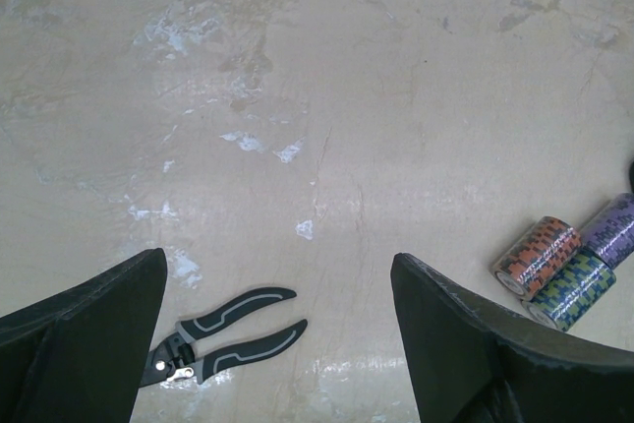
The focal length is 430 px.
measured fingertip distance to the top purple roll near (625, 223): 362 millimetres
